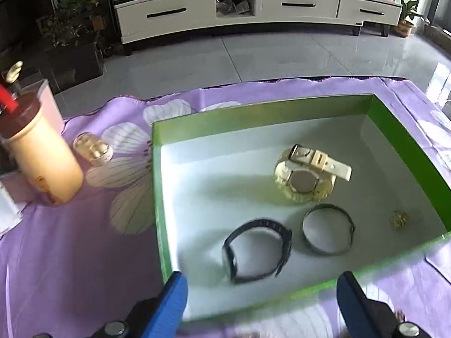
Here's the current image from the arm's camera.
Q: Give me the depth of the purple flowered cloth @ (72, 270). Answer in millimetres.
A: 238 millimetres
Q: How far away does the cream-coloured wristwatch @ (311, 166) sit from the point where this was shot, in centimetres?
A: 26 centimetres
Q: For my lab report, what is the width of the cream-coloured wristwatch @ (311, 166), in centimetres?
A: 6 centimetres
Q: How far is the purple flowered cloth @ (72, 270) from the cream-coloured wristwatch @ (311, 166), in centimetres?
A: 28 centimetres
